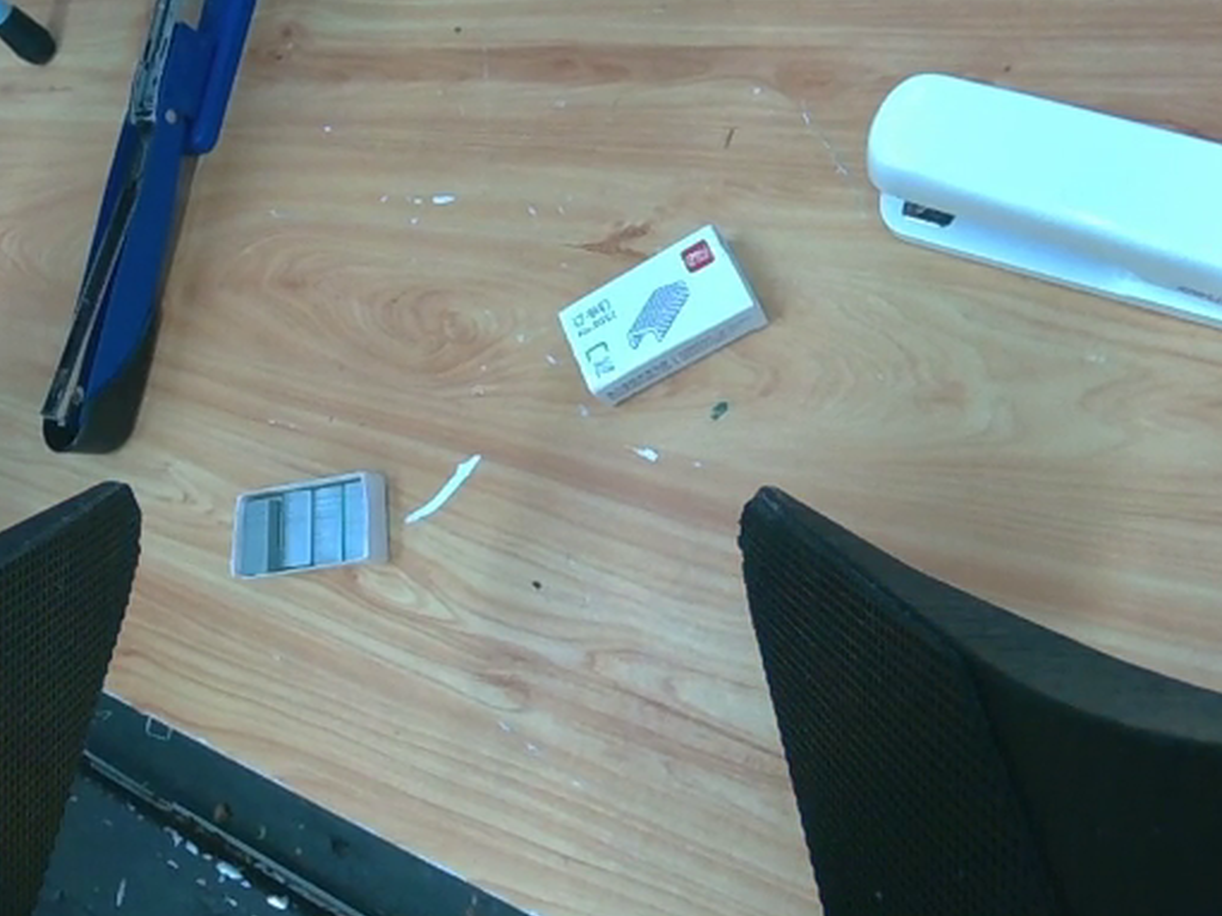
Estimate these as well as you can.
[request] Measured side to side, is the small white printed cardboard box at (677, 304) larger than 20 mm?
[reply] yes
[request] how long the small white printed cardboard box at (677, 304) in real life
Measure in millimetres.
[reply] The longest measurement of the small white printed cardboard box at (677, 304) is around 54 mm.
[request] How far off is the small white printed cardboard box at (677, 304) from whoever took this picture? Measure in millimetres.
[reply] The z-distance from the camera to the small white printed cardboard box at (677, 304) is 300 mm.
